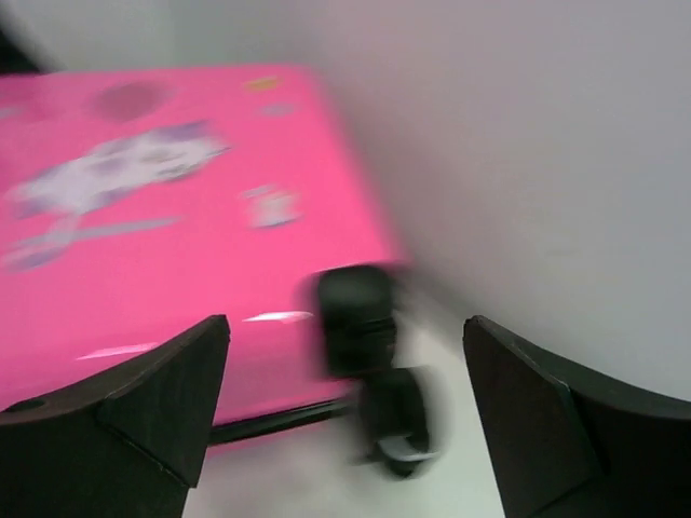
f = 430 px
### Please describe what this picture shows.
A blurry, glossy pink case with decorations on its surface and a black wheel at one corner lies beside a pale wall, with two dark gripper fingers in the foreground.

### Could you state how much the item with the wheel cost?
The price cannot be determined from the photo.

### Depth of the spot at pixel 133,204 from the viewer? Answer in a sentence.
It's about 28.6 cm away.

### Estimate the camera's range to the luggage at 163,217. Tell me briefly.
27.8 cm from the camera.

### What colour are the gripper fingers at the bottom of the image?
Black or very dark grey.

